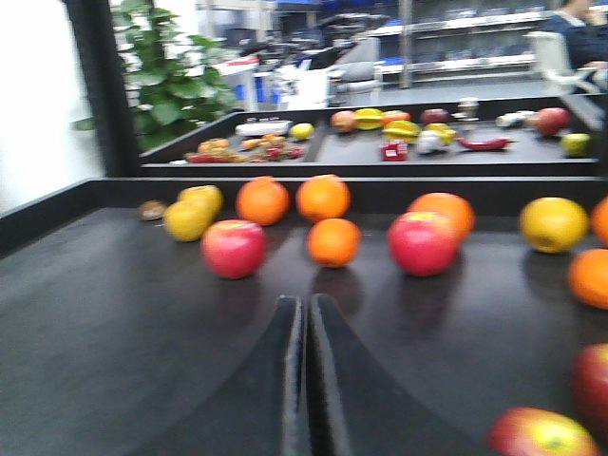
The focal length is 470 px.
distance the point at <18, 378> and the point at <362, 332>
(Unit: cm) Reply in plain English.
Between the point at <18, 378> and the point at <362, 332>, the distance is 40.3 centimetres.
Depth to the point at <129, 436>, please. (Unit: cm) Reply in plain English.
Measured from the camera, the point at <129, 436> is 45.5 centimetres away.
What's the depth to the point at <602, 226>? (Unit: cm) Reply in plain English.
The point at <602, 226> sits 68.9 centimetres from the camera.
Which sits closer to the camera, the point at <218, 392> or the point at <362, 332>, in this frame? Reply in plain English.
The nearer to the camera, of the point at <218, 392> and the point at <362, 332>, is the point at <218, 392>.
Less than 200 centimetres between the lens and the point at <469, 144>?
yes
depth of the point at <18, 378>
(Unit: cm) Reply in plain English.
Measured from the camera, the point at <18, 378> is 55.0 centimetres away.
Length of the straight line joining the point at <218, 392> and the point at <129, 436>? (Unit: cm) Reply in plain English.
From the point at <218, 392> to the point at <129, 436> it is 44.9 centimetres.
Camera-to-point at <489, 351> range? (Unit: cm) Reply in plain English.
The point at <489, 351> appears at a camera distance of 52.2 centimetres.
